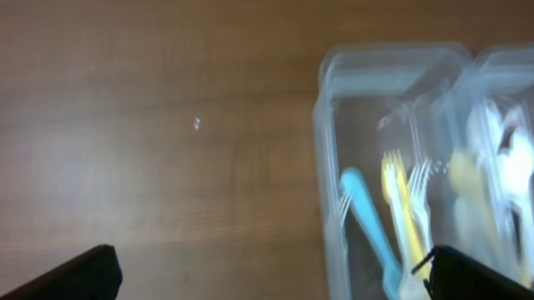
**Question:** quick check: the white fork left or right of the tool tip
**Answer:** Right.

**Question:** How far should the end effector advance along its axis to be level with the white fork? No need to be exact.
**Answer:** ~24 centimeters.

